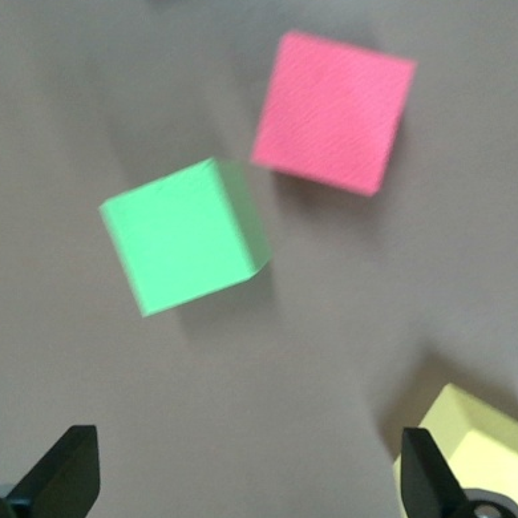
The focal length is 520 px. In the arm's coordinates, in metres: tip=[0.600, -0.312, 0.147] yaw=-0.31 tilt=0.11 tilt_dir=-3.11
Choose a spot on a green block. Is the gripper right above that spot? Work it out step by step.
Green block: pixel (185, 234)
Spot straight below the gripper: (291, 332)
Offset right in the picture ≈ -0.044 m
Offset up in the picture ≈ 0.066 m
Picture right, in the arm's axes = (cos(yaw), sin(yaw)) = (cos(-0.31), sin(-0.31)) = (0.952, -0.305)
Picture up, in the arm's axes = (-sin(yaw), cos(yaw)) = (0.305, 0.952)
Move = offset right × picture right + offset up × picture up = -0.044 × (0.952, -0.305) + 0.066 × (0.305, 0.952) = (-0.022, 0.076) m
Target = tip + move = (0.600, -0.312) + (-0.022, 0.076) = (0.578, -0.236) m
Distance to move = √((-0.022)² + 0.076²) = 0.079 m
Lined up (within 0.02 m)? 0.079 ≥ 0.02, so no
